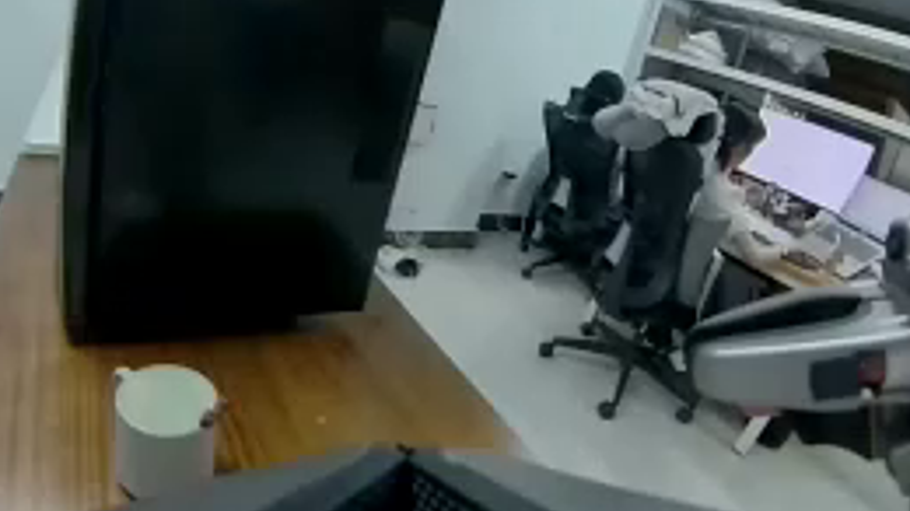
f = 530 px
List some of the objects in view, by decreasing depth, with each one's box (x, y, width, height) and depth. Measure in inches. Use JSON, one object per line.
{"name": "black office chair", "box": [522, 102, 98, 178], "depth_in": 105.2}
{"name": "computer monitor", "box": [738, 108, 137, 106], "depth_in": 81.2}
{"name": "black office chair", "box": [539, 119, 175, 305], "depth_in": 69.9}
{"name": "white mug", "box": [112, 364, 112, 136], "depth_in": 14.7}

